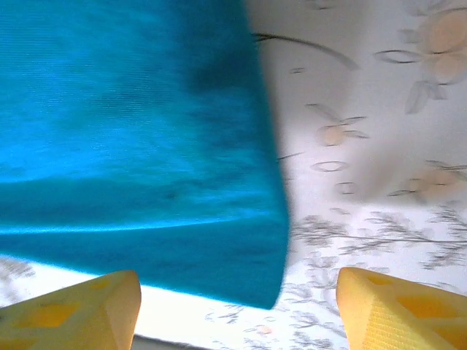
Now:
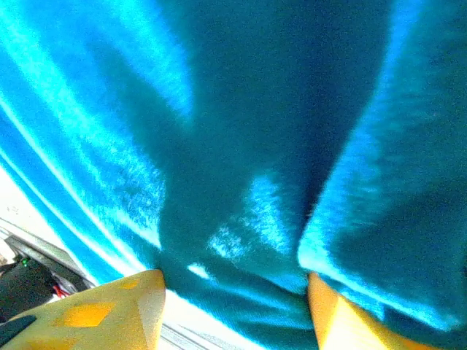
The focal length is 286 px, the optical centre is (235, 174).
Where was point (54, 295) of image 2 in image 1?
out of view
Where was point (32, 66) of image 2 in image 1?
out of view
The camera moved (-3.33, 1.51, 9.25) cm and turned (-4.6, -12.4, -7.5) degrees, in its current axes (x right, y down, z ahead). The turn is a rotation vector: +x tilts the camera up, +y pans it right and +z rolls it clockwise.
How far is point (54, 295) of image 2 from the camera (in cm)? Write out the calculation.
Same point in image 1: out of view, so can't triangulate
Estimated depth ~ 36.9 cm
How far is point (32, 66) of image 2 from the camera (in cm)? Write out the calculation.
Same point in image 1: out of view, so can't triangulate
Estimated depth ~ 10.8 cm
